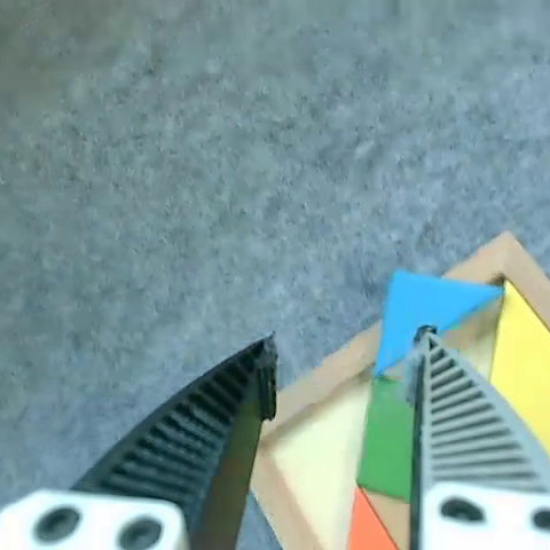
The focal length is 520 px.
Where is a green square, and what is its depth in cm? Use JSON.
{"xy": [384, 472], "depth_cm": 16.5}
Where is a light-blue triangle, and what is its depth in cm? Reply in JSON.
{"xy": [421, 300], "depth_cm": 16.3}
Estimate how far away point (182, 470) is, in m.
0.087
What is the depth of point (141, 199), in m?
0.215
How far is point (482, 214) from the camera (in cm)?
17.5
